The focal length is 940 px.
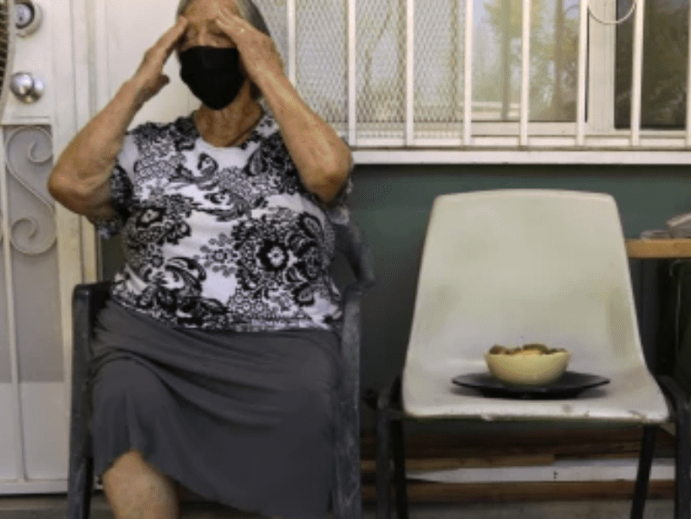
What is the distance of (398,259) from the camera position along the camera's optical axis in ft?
8.21

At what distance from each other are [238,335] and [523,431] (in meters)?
0.97

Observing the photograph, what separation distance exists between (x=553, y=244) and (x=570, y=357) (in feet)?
0.92

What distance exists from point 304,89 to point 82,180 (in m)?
0.77

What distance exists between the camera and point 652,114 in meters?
2.60

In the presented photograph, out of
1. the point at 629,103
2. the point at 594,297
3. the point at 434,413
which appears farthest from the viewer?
the point at 629,103

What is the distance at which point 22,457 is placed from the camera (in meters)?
2.52

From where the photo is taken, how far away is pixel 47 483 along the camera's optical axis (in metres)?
2.53

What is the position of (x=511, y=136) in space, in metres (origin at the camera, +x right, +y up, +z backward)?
(0.44, 0.32, -2.50)

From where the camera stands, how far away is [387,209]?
8.18 feet

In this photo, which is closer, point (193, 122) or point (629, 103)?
point (193, 122)

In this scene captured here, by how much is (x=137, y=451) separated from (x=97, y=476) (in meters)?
0.19

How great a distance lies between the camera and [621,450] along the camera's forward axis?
250 cm

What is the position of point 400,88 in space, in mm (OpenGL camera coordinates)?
(149, 441, -2497)

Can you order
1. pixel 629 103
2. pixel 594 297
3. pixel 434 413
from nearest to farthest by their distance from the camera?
pixel 434 413, pixel 594 297, pixel 629 103

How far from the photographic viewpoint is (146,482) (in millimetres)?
1790

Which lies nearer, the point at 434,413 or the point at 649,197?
the point at 434,413

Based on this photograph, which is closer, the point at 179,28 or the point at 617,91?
the point at 179,28

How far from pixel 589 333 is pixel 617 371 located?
5.1 inches

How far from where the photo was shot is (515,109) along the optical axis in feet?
8.36

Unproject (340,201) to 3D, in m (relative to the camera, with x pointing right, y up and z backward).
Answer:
(-0.01, 0.12, -2.01)

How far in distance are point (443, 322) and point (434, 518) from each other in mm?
616

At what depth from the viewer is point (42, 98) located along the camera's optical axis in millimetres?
2445
